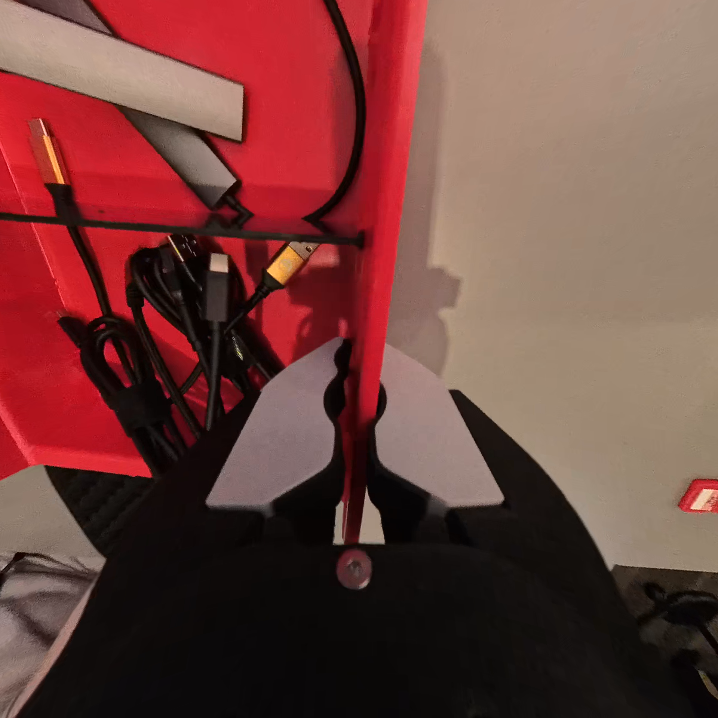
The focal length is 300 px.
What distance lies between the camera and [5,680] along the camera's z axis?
0.317 meters

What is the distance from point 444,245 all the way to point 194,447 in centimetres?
15.1

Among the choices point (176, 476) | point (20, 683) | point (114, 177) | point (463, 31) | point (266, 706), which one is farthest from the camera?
point (20, 683)

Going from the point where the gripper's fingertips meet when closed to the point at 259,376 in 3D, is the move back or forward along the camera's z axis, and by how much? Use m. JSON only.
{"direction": "forward", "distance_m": 0.053}

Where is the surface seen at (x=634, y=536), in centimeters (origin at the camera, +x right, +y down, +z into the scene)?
(23.9, 15.4, 26.2)

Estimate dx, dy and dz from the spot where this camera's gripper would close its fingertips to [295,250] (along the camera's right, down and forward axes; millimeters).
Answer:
(-32, -49, 11)

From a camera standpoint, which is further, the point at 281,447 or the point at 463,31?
the point at 463,31

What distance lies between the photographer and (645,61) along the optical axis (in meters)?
0.127

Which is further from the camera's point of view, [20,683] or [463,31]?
[20,683]

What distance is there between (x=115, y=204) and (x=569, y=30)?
22.9 cm

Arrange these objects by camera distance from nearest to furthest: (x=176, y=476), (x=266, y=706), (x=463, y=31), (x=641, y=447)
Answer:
(x=266, y=706) < (x=176, y=476) < (x=463, y=31) < (x=641, y=447)

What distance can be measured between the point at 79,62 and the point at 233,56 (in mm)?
61

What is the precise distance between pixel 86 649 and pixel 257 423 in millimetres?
48

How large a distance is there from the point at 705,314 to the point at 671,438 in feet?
0.304

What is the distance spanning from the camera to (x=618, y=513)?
9.79 inches

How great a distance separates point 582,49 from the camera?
126 millimetres

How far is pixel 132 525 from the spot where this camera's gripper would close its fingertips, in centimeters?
10.4

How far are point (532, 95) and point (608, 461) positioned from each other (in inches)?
9.40

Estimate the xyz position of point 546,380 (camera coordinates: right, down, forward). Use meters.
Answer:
(0.122, 0.014, 0.197)

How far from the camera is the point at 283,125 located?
0.477 ft

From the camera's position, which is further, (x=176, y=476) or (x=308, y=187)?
(x=308, y=187)

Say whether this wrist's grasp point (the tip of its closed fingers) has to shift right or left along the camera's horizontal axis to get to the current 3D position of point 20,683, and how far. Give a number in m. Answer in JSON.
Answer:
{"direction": "left", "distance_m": 0.358}

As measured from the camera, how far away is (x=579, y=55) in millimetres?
127

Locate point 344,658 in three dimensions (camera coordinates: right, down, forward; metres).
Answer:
(-0.002, 0.041, 0.041)

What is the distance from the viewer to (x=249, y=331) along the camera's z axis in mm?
183

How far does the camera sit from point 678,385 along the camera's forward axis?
0.191 meters

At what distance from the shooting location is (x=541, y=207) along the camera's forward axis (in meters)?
0.154
